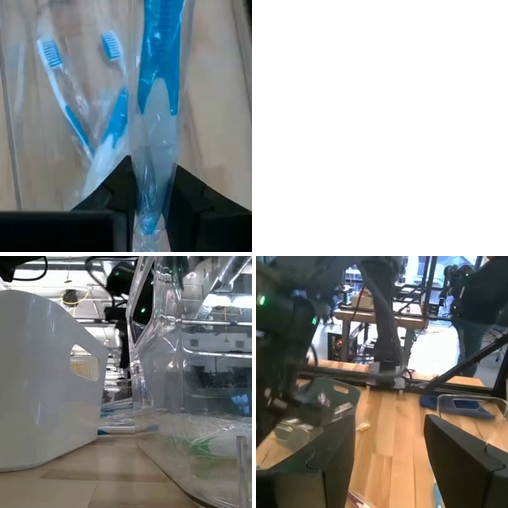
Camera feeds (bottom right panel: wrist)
Measured from the camera, the closer of the point at (434, 385) and the point at (302, 415) is the point at (302, 415).
The camera is separated from the point at (298, 330) by 270 mm.
The image puts the point at (289, 426) at a depth of 439 mm.
Measured from the camera, the closer of the point at (396, 436) and the point at (337, 468) is the point at (337, 468).
Looking through the camera, the point at (484, 439) is about 577 mm away.
